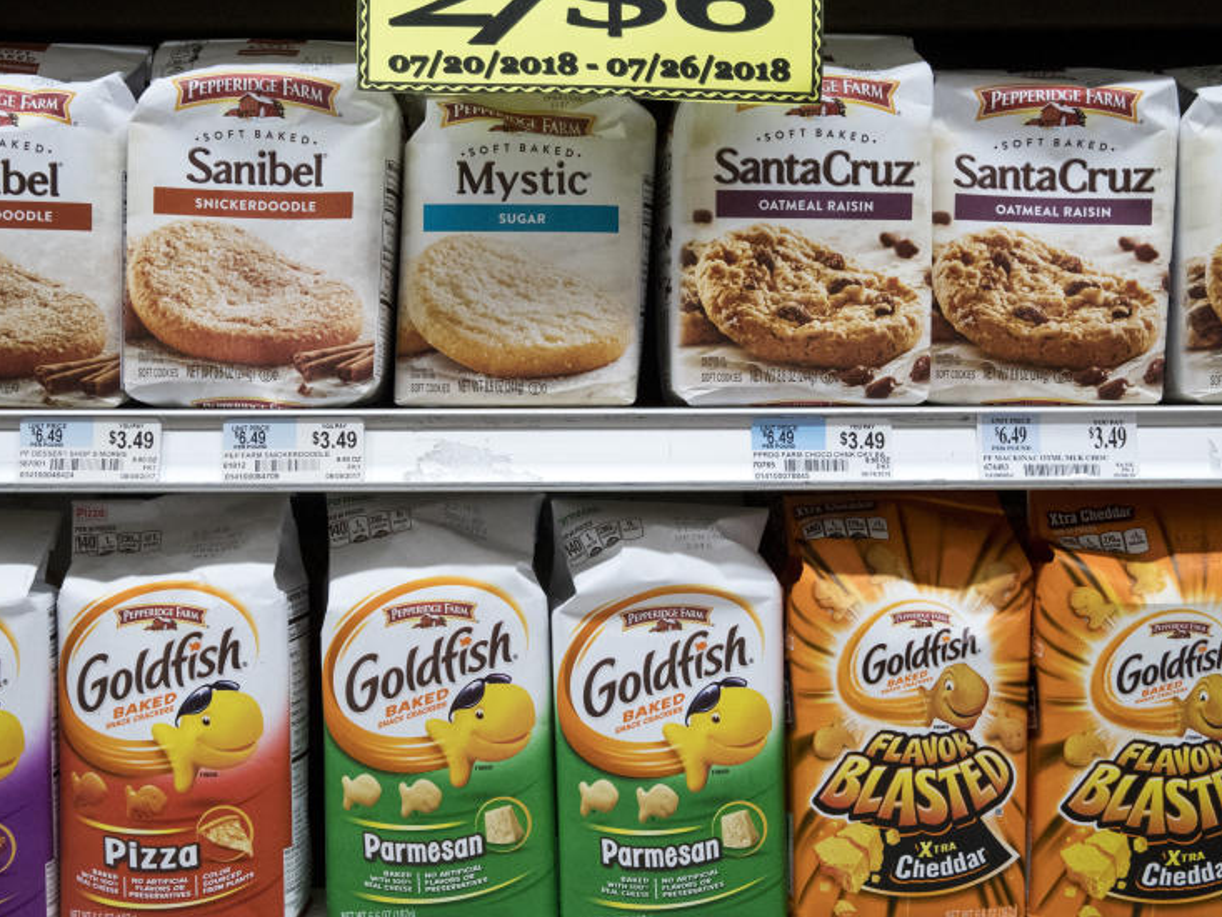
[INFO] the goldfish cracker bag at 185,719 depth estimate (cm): 85.1
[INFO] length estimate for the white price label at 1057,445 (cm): 7.7
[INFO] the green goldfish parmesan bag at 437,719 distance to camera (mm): 858
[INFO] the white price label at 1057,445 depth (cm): 82.0
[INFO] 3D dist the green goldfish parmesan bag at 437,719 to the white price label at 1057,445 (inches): 13.4
